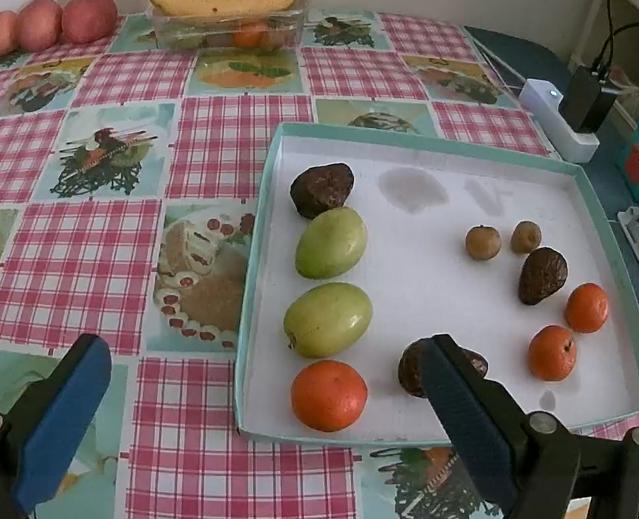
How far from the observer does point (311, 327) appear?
0.687 ft

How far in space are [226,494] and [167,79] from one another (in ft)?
1.22

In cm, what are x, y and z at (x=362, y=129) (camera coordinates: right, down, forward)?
(3.6, -10.2, 31.1)

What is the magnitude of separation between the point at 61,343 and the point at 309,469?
0.553ft

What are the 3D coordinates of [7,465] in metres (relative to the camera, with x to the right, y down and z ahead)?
(-0.057, 0.041, 0.053)

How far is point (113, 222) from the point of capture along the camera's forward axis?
0.890ft

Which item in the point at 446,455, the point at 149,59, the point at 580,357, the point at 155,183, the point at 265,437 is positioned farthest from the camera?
the point at 149,59

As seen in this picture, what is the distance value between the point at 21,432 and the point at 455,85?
1.547 feet

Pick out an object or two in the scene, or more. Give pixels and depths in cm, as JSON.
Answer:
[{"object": "checked tablecloth", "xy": [198, 487], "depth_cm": 18.6}, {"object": "white tray", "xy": [450, 302], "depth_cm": 26.6}]

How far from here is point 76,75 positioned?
14.45 inches

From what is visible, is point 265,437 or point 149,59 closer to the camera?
point 265,437

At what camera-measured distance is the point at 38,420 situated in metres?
0.06

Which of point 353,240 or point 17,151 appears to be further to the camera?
point 17,151

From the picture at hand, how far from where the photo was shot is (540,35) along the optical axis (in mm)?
550

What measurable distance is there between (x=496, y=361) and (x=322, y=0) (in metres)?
0.52

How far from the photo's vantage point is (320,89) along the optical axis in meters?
0.37

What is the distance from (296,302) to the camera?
0.22 m

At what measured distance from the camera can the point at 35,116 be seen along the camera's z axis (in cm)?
32.6
